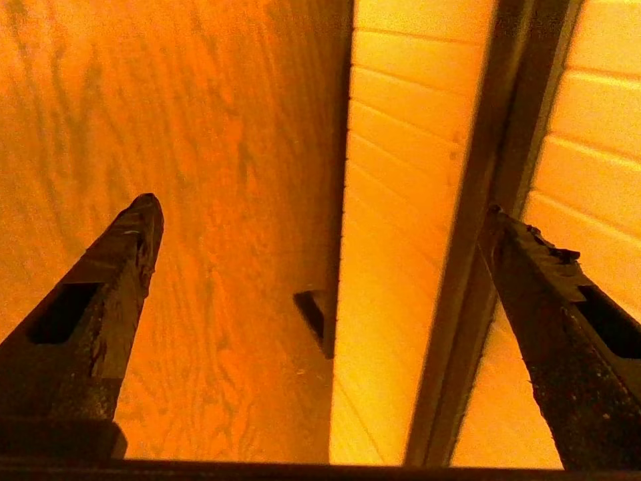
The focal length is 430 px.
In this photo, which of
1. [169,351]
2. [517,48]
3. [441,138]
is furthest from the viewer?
[169,351]

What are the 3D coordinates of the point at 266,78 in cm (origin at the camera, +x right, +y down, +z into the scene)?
(-4.9, -14.2, 37.4)

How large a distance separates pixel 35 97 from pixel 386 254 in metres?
0.29

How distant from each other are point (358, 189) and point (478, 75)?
0.13 metres

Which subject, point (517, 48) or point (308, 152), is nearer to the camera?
point (517, 48)

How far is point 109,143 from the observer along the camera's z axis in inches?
13.66

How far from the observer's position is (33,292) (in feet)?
1.24

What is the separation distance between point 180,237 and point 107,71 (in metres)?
0.16

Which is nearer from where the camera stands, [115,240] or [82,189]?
[115,240]

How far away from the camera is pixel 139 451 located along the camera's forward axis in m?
0.52

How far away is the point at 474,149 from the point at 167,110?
27.4cm

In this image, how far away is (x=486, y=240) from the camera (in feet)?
0.42

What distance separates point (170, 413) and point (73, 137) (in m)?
0.35

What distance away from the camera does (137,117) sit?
0.35m

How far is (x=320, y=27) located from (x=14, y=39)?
239mm

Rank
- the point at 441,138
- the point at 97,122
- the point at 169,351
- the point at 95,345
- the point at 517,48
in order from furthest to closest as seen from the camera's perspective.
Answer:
the point at 169,351, the point at 97,122, the point at 441,138, the point at 517,48, the point at 95,345

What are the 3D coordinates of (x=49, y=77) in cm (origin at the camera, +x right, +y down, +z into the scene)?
(-20.8, -12.5, 31.1)

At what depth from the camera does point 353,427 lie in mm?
390

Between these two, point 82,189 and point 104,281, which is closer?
point 104,281

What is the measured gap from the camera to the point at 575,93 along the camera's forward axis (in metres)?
0.15

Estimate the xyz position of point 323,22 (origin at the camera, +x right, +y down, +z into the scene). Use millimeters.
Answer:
(1, -188, 373)

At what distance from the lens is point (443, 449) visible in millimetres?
233

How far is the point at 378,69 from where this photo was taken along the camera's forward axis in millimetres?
250
